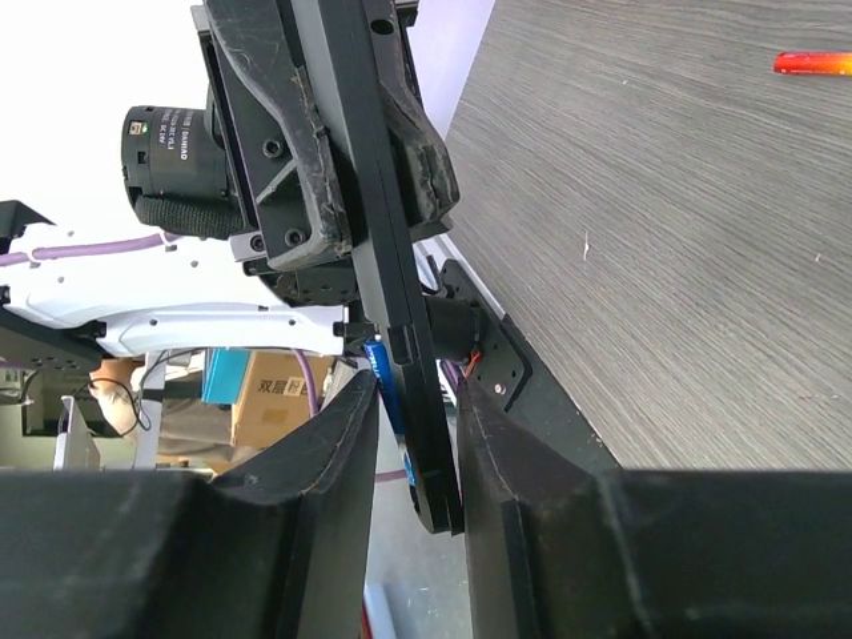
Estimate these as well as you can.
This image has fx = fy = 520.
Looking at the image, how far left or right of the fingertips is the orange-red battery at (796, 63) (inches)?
8 to the right

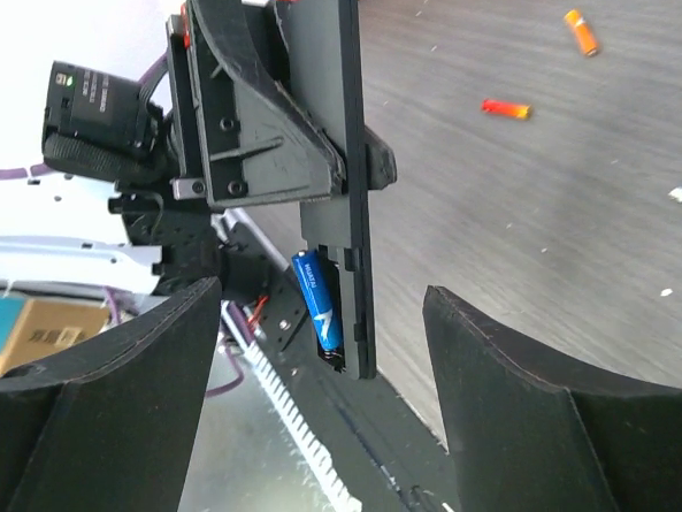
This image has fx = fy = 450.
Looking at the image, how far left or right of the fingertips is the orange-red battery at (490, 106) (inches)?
6 to the right

